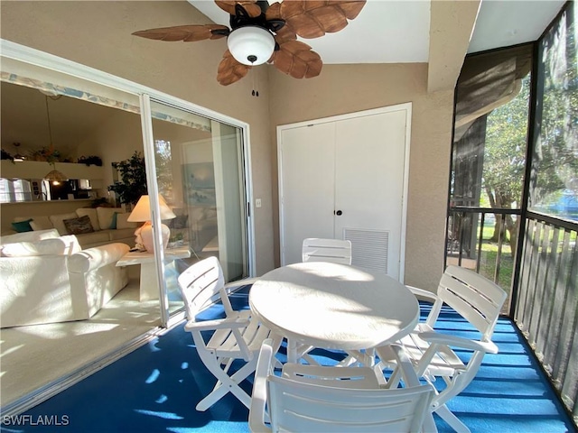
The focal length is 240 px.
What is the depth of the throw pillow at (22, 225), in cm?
433.6
